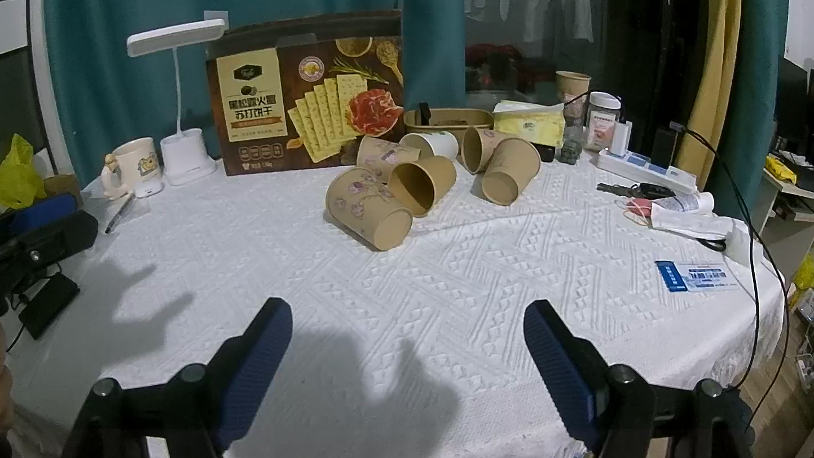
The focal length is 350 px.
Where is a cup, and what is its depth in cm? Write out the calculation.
Pixel: (358, 202)
Opposite edges: (333, 181), (406, 233)
Size in pixels = √((406 − 333)² + (233 − 181)²) = 90 px
Physical size ≈ 10.1 cm
Distance from the camera = focal length × physical size ÷ size in pixels = 350 × 10.1 ÷ 90 = 39.3 cm
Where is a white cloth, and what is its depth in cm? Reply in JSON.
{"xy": [408, 390], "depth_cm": 23.0}
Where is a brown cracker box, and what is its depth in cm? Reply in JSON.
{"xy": [298, 92], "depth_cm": 51.0}
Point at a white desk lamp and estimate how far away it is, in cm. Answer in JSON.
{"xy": [185, 156], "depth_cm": 55.8}
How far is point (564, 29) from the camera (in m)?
1.175
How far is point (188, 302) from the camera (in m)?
0.299
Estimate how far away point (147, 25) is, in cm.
47.0
